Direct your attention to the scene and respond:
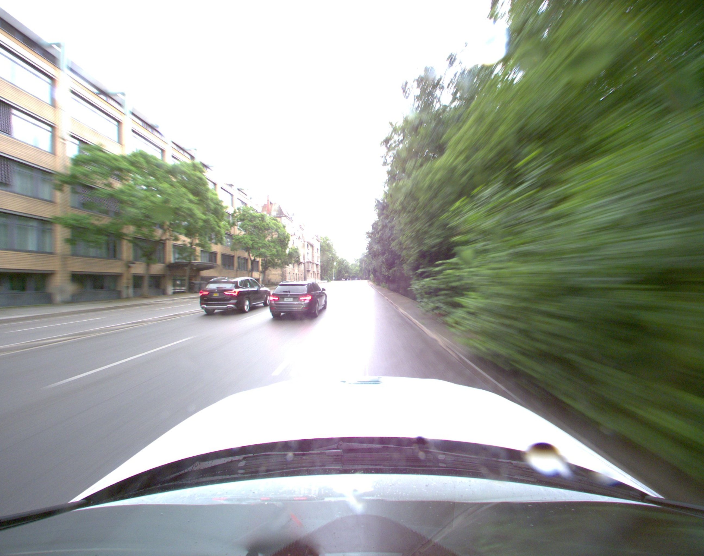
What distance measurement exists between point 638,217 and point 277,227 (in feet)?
167

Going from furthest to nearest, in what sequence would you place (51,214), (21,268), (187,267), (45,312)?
(187,267), (51,214), (21,268), (45,312)

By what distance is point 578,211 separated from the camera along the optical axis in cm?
305

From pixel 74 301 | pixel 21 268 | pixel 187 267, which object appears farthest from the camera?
pixel 187 267

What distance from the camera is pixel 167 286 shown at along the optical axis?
33941 mm

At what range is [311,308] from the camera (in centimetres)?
917

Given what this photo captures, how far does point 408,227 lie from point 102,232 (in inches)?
1022

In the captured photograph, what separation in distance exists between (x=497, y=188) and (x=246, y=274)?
58.5m

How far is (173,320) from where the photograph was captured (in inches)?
401

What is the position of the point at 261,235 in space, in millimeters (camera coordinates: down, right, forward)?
(-8762, -20588, 56853)

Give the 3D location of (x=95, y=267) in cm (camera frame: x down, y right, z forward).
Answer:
(-83, -2498, 2517)

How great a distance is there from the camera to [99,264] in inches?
1005

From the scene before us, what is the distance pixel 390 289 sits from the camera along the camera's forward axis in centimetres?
2688

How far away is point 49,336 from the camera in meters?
7.55

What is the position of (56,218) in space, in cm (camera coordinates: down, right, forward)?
(-422, -2218, 1943)

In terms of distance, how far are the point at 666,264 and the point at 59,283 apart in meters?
33.9

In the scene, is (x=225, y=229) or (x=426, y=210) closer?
(x=426, y=210)

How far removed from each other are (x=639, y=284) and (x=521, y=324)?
1005 millimetres

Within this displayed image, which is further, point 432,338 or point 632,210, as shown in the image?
point 432,338

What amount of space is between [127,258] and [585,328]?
1481 inches

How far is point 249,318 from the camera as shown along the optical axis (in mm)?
10361

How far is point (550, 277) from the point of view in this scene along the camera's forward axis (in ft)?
8.23

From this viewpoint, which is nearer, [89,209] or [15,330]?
[15,330]
